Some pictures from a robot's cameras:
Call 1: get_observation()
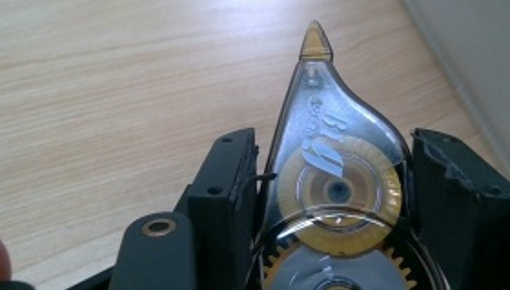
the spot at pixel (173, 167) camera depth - 15.3 centimetres
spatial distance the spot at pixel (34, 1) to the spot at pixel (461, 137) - 21.4 centimetres
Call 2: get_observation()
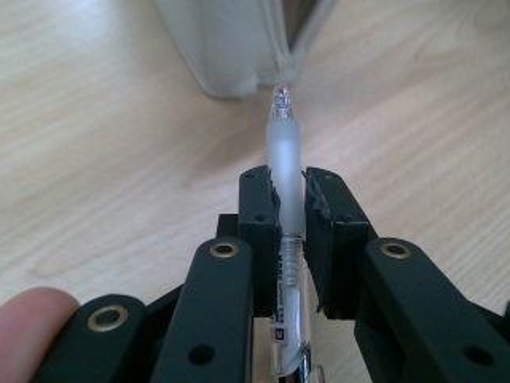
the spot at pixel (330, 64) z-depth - 16.3 centimetres
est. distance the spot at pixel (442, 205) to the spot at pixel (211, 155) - 9.5 centimetres
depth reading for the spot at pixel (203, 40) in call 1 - 18.9 centimetres
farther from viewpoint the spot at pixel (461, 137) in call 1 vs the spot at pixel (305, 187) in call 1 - the spot at pixel (461, 137) in call 1
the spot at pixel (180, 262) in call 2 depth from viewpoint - 12.1 centimetres
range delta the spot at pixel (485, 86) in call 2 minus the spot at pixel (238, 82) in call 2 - 2.4 centimetres
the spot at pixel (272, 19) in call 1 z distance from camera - 19.4 centimetres
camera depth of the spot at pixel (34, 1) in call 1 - 21.2 centimetres
